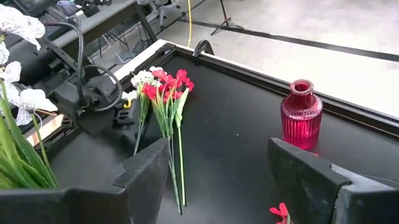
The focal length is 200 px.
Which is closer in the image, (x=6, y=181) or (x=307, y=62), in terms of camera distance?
(x=6, y=181)

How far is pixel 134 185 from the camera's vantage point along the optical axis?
0.212ft

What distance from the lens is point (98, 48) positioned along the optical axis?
3.047 metres

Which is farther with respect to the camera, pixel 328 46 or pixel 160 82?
pixel 328 46

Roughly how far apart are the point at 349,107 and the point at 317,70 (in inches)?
53.97

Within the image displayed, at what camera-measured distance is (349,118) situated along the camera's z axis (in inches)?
14.18

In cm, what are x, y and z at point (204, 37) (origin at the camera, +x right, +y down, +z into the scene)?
(1.9, -90.4, 245.5)

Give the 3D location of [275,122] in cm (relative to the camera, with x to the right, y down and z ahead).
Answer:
(14.4, 2.2, 40.4)

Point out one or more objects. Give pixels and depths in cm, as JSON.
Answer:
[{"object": "empty red vase", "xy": [301, 114], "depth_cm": 29.3}]

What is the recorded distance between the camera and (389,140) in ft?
1.041

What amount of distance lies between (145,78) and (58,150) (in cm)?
31.9

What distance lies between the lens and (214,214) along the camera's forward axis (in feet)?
1.074

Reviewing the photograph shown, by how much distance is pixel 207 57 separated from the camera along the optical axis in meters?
0.609

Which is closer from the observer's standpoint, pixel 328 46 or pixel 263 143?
pixel 263 143

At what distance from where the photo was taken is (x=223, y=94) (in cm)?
50.4

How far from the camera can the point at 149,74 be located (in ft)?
1.879

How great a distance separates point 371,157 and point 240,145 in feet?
0.679

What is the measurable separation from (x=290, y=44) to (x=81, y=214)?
2.107m
